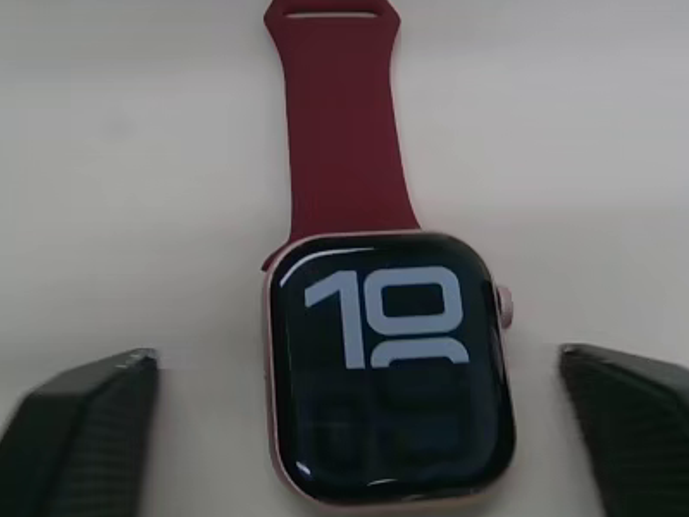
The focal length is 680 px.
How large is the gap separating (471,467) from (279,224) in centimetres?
4.9

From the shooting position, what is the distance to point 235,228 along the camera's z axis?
113mm

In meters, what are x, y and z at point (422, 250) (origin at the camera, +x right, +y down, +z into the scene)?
(0.011, -0.001, 0.101)

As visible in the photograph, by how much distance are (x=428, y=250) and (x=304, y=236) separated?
2.2cm

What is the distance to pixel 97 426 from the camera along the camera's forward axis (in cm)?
7.3

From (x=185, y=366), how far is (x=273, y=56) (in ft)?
0.214

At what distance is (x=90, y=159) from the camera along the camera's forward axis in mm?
118

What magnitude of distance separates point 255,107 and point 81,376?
6.3cm

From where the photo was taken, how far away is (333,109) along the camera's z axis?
126 mm

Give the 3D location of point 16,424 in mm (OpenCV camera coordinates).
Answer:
(-34, 17, 67)

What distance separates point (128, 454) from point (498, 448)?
0.163 ft

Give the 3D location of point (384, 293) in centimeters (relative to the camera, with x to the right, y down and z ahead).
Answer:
(0.6, 0.5, 9.8)

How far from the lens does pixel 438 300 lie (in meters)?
0.099

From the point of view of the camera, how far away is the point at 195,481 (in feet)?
0.302

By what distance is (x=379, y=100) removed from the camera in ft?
0.420

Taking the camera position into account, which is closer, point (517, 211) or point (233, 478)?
point (233, 478)

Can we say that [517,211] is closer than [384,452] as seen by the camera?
No

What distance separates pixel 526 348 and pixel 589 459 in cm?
1.8

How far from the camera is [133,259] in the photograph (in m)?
0.108

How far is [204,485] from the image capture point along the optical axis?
92 millimetres
